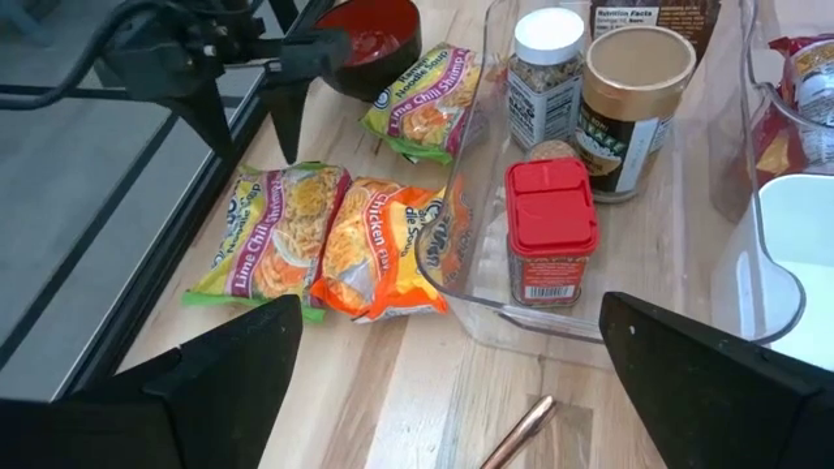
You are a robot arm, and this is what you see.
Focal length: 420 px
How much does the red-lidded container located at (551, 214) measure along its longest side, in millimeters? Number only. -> 96
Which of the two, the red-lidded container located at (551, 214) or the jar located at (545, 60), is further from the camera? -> jar
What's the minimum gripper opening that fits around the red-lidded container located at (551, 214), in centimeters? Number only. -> 4.8
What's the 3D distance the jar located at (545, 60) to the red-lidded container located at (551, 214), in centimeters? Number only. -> 11.3
